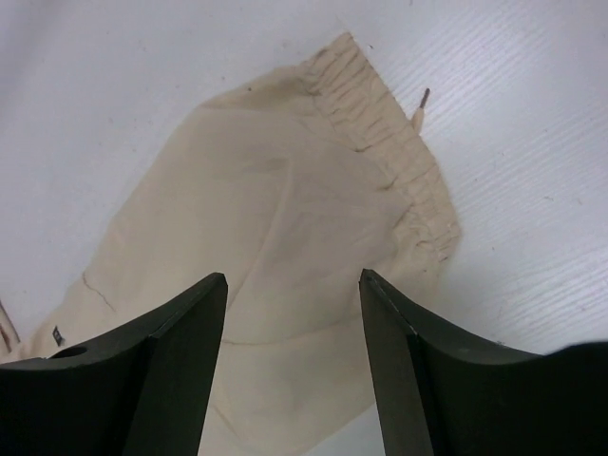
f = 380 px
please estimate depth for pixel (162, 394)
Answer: 8.3 cm
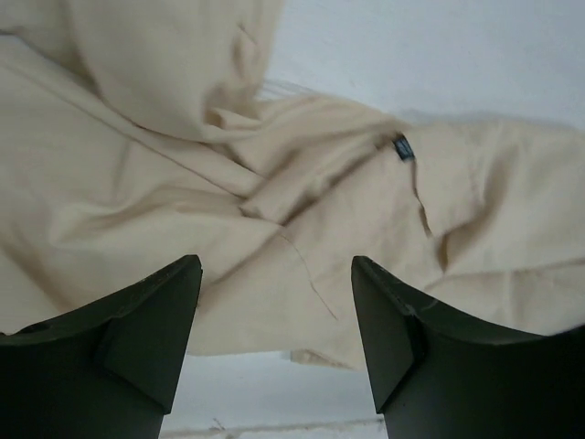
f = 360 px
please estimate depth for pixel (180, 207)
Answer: 24.7 cm
